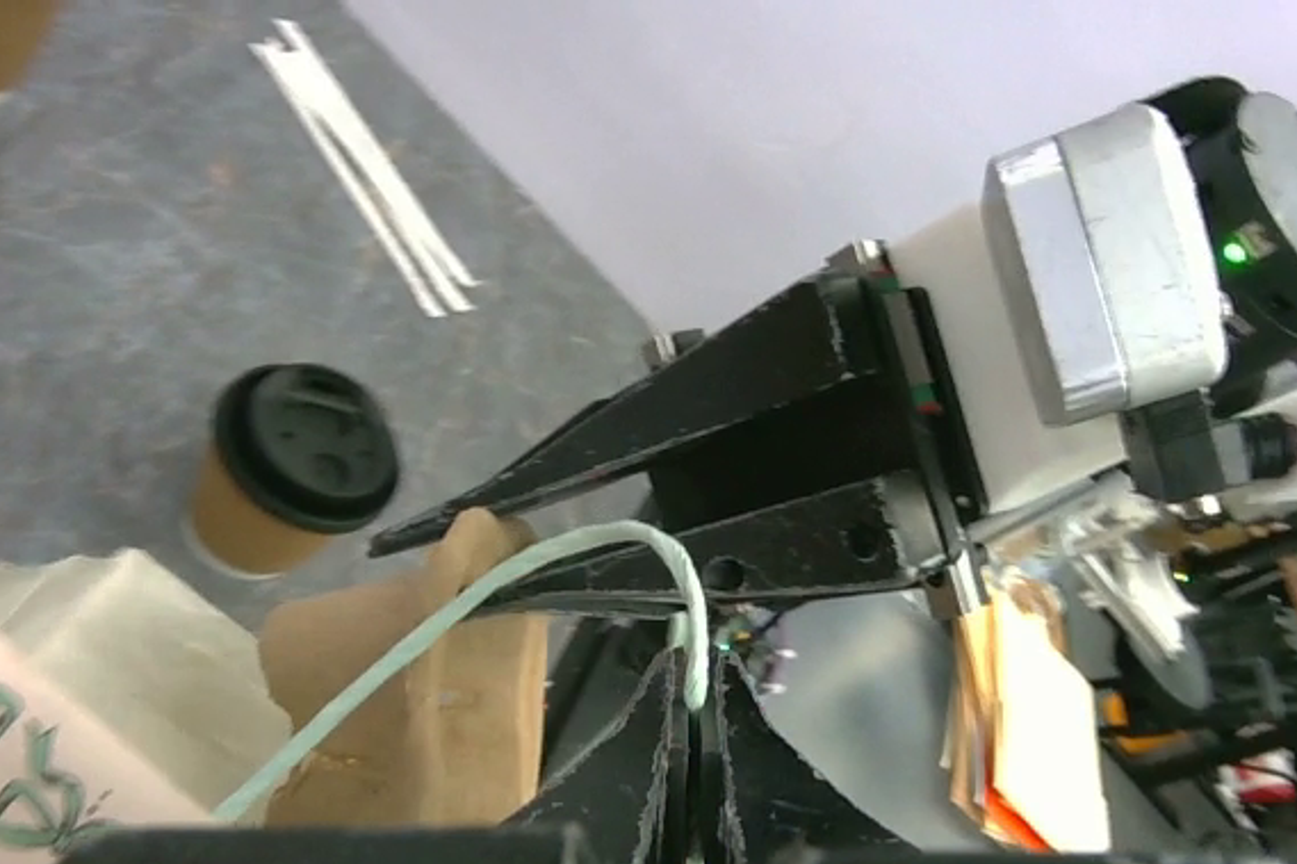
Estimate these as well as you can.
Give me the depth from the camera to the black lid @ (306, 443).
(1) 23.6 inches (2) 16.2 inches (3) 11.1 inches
2
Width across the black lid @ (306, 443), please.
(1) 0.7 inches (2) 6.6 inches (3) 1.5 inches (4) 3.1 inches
4
